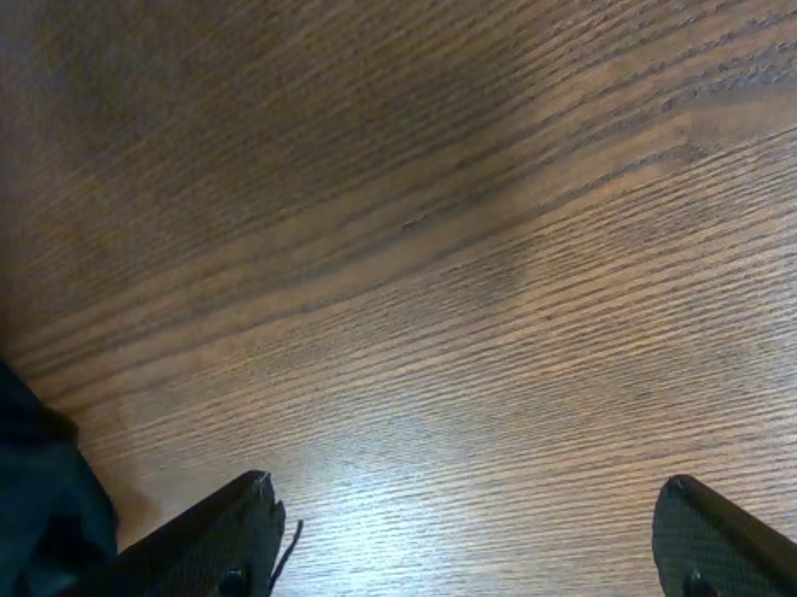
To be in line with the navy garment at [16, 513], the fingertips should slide eighteen centimetres left.
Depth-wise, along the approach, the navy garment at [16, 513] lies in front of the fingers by ten centimetres.
